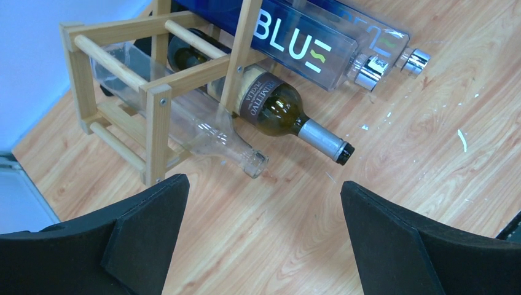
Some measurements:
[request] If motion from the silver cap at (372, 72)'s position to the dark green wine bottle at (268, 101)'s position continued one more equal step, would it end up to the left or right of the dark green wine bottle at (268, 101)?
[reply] Left
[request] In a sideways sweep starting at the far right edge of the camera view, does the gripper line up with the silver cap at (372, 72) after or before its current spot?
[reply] Before
